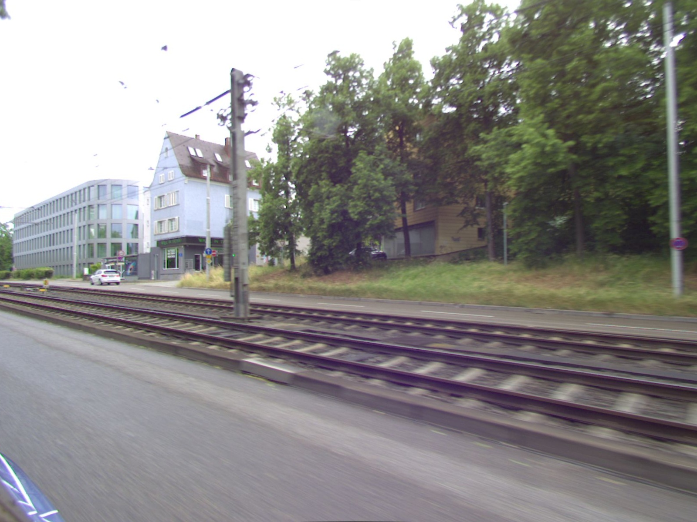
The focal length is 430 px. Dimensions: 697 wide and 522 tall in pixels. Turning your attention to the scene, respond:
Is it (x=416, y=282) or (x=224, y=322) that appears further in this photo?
(x=416, y=282)

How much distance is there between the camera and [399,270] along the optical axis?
27.9m

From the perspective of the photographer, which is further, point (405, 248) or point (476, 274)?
point (405, 248)

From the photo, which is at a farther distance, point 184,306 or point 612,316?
point 184,306

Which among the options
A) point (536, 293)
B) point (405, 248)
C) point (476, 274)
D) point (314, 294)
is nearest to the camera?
point (536, 293)

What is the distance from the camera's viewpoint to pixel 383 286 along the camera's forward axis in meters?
22.8

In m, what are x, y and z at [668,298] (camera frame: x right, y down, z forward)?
(10.82, 1.22, 14.45)

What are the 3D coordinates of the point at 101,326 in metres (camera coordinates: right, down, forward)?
(-5.97, 1.56, 10.68)

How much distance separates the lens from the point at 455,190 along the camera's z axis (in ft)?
100

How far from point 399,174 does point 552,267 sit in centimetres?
1171

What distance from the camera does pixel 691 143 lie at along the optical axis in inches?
649

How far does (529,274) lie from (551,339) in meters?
12.3

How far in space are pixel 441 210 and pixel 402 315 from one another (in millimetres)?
20850

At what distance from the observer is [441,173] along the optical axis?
3027 centimetres

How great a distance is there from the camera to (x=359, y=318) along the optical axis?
43.3ft

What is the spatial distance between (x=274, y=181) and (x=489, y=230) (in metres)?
16.4

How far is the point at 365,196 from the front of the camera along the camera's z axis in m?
25.7

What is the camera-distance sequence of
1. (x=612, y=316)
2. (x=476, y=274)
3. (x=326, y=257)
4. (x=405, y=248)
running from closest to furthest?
(x=612, y=316), (x=476, y=274), (x=326, y=257), (x=405, y=248)

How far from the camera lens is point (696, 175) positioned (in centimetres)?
1612

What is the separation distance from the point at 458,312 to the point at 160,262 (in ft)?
151

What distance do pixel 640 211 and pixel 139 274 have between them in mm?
55474

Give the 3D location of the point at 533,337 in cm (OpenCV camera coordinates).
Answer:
(407, 163, 944)

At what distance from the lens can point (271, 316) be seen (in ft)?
45.8
